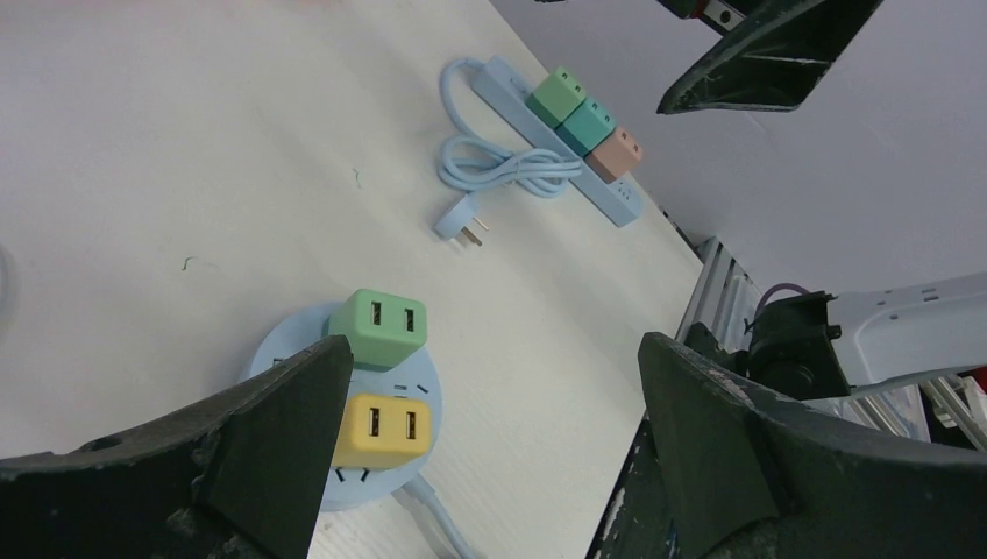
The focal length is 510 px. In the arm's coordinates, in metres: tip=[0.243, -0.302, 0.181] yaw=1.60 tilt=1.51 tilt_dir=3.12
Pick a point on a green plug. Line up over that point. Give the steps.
Green plug: at (382, 320)
Going straight down, the gripper lands at: (368, 433)
Gap right in the image ≈ -0.002 m
Gap up in the image ≈ 0.054 m
Image right, in the arm's axes = (cos(yaw), sin(yaw)) = (cos(1.60), sin(1.60)) = (-0.029, 1.000)
Image up, in the arm's axes = (-sin(yaw), cos(yaw)) = (-1.000, -0.029)
Move = gap right · image right + gap up · image up = -0.002 · (-0.029, 1.000) + 0.054 · (-1.000, -0.029) = (-0.054, -0.004) m
New position = tip + move = (0.243, -0.302) + (-0.054, -0.004) = (0.189, -0.306) m
Length of the move = √((-0.054)² + (-0.004)²) = 0.054 m
Lined up before the move (within 0.02 m)? 0.054 ≥ 0.02, so no
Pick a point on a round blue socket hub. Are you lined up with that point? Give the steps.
Round blue socket hub: at (354, 486)
Going straight down, the gripper lands at: (368, 433)
Gap right in the image ≈ 0.013 m, ignoring height (the point only appears left of the landing spot because of the viewpoint)
Gap up in the image ≈ -0.011 m
Image right, in the arm's axes = (cos(yaw), sin(yaw)) = (cos(1.60), sin(1.60)) = (-0.029, 1.000)
Image up, in the arm's axes = (-sin(yaw), cos(yaw)) = (-1.000, -0.029)
Move = gap right · image right + gap up · image up = 0.013 · (-0.029, 1.000) + (-0.011) · (-1.000, -0.029) = (0.011, 0.013) m
New position = tip + move = (0.243, -0.302) + (0.011, 0.013) = (0.254, -0.289) m
Length of the move = √(0.011² + 0.013²) = 0.017 m
Lined up (within 0.02 m)? 0.017 < 0.02, so yes
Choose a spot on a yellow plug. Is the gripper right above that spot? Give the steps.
Yellow plug: at (385, 430)
Going straight down, the gripper lands at: (368, 433)
Gap right in the image ≈ 0.007 m
Gap up in the image ≈ 0.003 m
Image right, in the arm's axes = (cos(yaw), sin(yaw)) = (cos(1.60), sin(1.60)) = (-0.029, 1.000)
Image up, in the arm's axes = (-sin(yaw), cos(yaw)) = (-1.000, -0.029)
Move = gap right · image right + gap up · image up = 0.007 · (-0.029, 1.000) + 0.003 · (-1.000, -0.029) = (-0.003, 0.007) m
New position = tip + move = (0.243, -0.302) + (-0.003, 0.007) = (0.240, -0.295) m
Length of the move = √((-0.003)² + 0.007²) = 0.008 m
Lined up (within 0.02 m)? 0.008 < 0.02, so yes
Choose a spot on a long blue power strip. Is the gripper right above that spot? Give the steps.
Long blue power strip: at (498, 84)
Going straight down, the gripper lands at: (368, 433)
Gap right in the image ≈ 0.096 m
Gap up in the image ≈ 0.378 m
Image right, in the arm's axes = (cos(yaw), sin(yaw)) = (cos(1.60), sin(1.60)) = (-0.029, 1.000)
Image up, in the arm's axes = (-sin(yaw), cos(yaw)) = (-1.000, -0.029)
Move = gap right · image right + gap up · image up = 0.096 · (-0.029, 1.000) + 0.378 · (-1.000, -0.029) = (-0.381, 0.085) m
New position = tip + move = (0.243, -0.302) + (-0.381, 0.085) = (-0.138, -0.217) m
Length of the move = √((-0.381)² + 0.085²) = 0.390 m
Lined up (within 0.02 m)? 0.390 ≥ 0.02, so no
